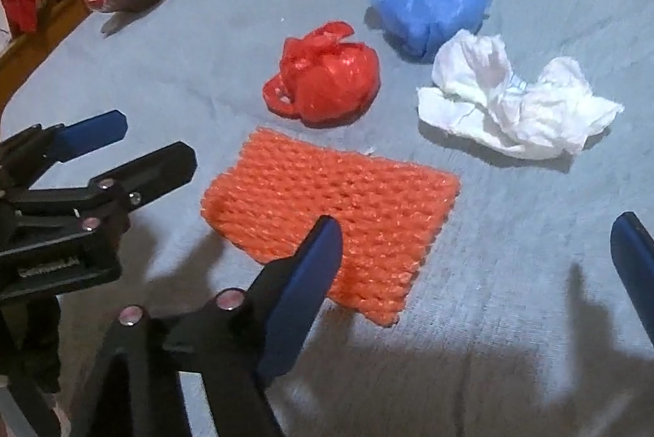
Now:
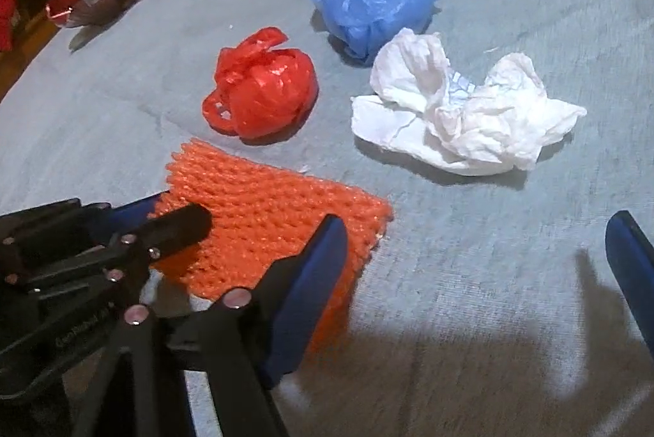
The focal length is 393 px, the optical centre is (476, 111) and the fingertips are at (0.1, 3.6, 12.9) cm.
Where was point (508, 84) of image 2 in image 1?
[558, 82]
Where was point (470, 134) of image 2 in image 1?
[528, 121]
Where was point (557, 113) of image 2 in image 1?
[600, 108]
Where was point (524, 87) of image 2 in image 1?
[572, 85]
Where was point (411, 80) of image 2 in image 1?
[471, 75]
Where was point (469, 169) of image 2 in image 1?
[525, 152]
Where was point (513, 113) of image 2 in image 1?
[564, 105]
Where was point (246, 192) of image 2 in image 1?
[313, 171]
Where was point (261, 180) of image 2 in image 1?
[327, 160]
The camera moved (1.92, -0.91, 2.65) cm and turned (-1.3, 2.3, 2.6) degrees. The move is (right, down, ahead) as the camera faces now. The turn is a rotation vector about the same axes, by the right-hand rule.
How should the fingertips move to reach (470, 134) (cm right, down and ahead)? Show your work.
In image 1: (528, 121)
Lens distortion: small
With the camera's turn undone = (528, 121) rotated by (1.3, -2.3, -2.6) degrees = (512, 110)
Parallax in x = 512 - 470 = 42 px
Pixels from centre = 512 - 476 = 36 px
Depth = (focal length · move right - pixels from centre · move ahead) / parallax = (393 · 1.92 - 36 · 2.65) / 42 = (754.56 - 95.4) / 42 = 659.16 / 42 = 15.7 cm
Right of the camera = (x - centre x) · depth / focal length = (470 - 476) · 15.7 / 393 = -0.2 cm
Down from the camera = (y - centre y) · depth / focal length = (134 - 111) · 15.7 / 393 = 0.9 cm
From the fingertips = (right, down, depth) - fingertips = (-0.2, 0.9, 15.7) - (0.1, 3.6, 12.9) = (-0.3, -2.7, 2.8) cm
Between the fingers? no
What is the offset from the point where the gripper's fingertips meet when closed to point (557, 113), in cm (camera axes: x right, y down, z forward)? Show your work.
In image 1: (600, 108)
Lens distortion: too large to triangulate
Depth by eye ≈ 16.1 cm
Right of the camera = (x - centre x) · depth / focal length = (557 - 476) · 16.1 / 393 = 3.3 cm
Down from the camera = (y - centre y) · depth / focal length = (113 - 111) · 16.1 / 393 = 0.1 cm
From the fingertips = (right, down, depth) - fingertips = (3.3, 0.1, 16.1) - (0.1, 3.6, 12.9) = (3.2, -3.5, 3.2) cm
Between the fingers? no
